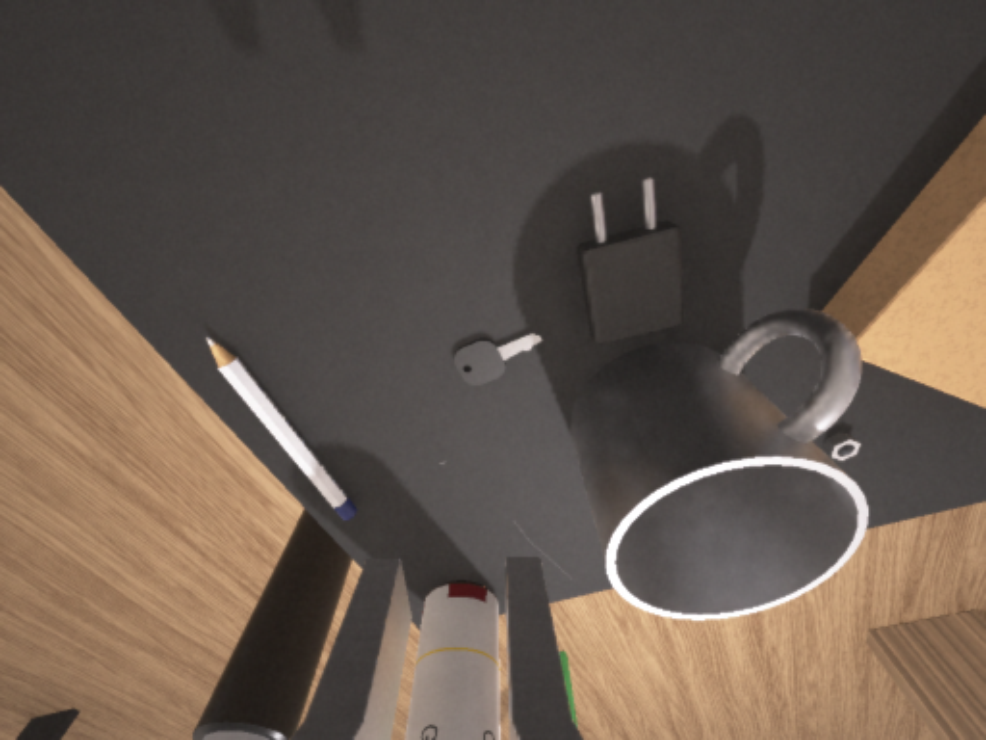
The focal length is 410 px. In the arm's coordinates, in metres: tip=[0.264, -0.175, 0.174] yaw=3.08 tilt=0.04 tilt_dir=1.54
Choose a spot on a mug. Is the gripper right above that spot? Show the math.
Mug: pixel (732, 515)
Where the gripper would land: (474, 354)
Gap right in the image ≈ 0.123 m
Gap up in the image ≈ -0.071 m
Image right, in the arm's axes = (cos(yaw), sin(yaw)) = (cos(3.08), sin(3.08)) = (-0.998, 0.062)
Image up, in the arm's axes = (-sin(yaw), cos(yaw)) = (-0.062, -0.998)
Move = gap right * image right + gap up * image up = 0.123 * (-0.998, 0.062) + (-0.071) * (-0.062, -0.998) = (-0.118, 0.078) m
Goal = tip + move = (0.264, -0.175) + (-0.118, 0.078) = (0.146, -0.097) m
Distance to move = sqrt((-0.118)^2 + 0.078^2) = 0.141 m
Lined up (within 0.02 m)? 0.141 >= 0.02, so no
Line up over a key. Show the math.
Key: pixel (490, 357)
Where the gripper would land: (474, 354)
Gap right in the image ≈ 0.008 m
Gap up in the image ≈ -0.002 m
Image right, in the arm's axes = (cos(yaw), sin(yaw)) = (cos(3.08), sin(3.08)) = (-0.998, 0.062)
Image up, in the arm's axes = (-sin(yaw), cos(yaw)) = (-0.062, -0.998)
Move = gap right * image right + gap up * image up = 0.008 * (-0.998, 0.062) + (-0.002) * (-0.062, -0.998) = (-0.008, 0.002) m
Goal = tip + move = (0.264, -0.175) + (-0.008, 0.002) = (0.256, -0.173) m
Distance to move = sqrt((-0.008)^2 + 0.002^2) = 0.008 m
Lined up before the move (within 0.02 m)? 0.008 < 0.02, so yes
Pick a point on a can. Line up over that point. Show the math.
Can: pixel (457, 665)
Where the gripper would land: (474, 354)
Gap right in the image ≈ -0.015 m
Gap up in the image ≈ -0.177 m
Image right, in the arm's axes = (cos(yaw), sin(yaw)) = (cos(3.08), sin(3.08)) = (-0.998, 0.062)
Image up, in the arm's axes = (-sin(yaw), cos(yaw)) = (-0.062, -0.998)
Move = gap right * image right + gap up * image up = -0.015 * (-0.998, 0.062) + (-0.177) * (-0.062, -0.998) = (0.026, 0.176) m
Goal = tip + move = (0.264, -0.175) + (0.026, 0.176) = (0.290, 0.001) m
Distance to move = sqrt(0.026^2 + 0.176^2) = 0.178 m
Lined up before the move (within 0.02 m)? 0.178 >= 0.02, so no
